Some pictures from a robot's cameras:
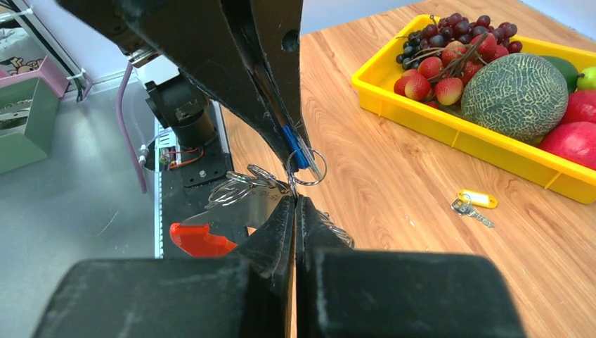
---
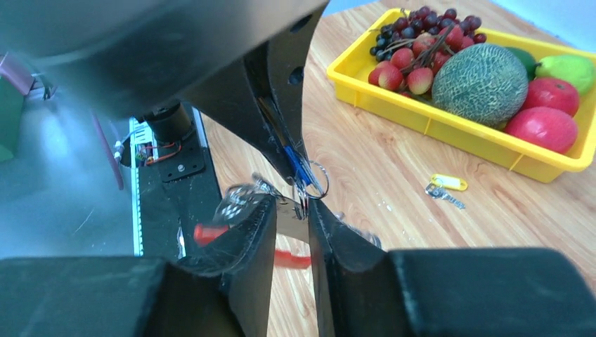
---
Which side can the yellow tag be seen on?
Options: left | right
right
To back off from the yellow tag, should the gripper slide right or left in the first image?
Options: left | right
left
